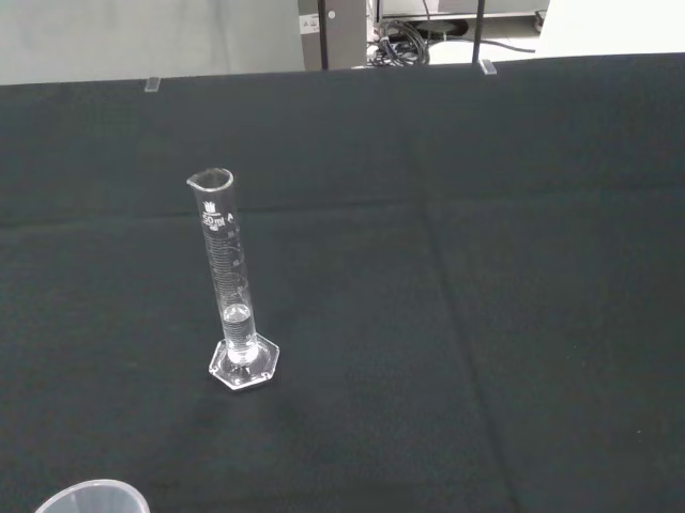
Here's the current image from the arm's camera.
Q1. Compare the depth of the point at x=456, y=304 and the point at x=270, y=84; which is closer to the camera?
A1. The point at x=456, y=304

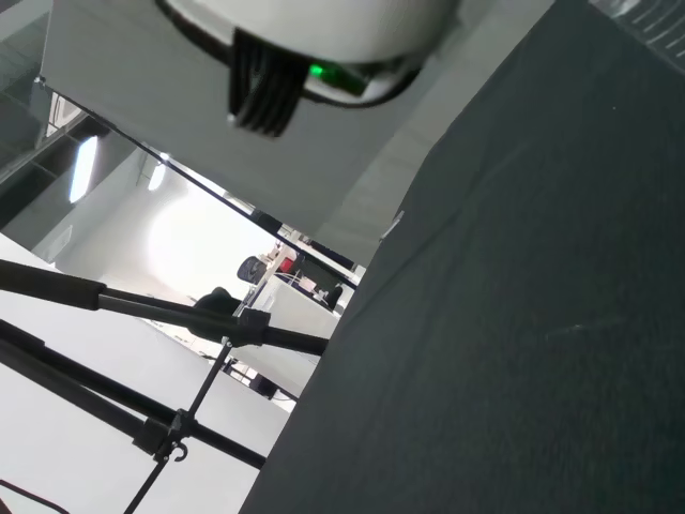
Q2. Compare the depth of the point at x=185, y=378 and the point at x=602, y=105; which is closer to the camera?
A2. The point at x=602, y=105

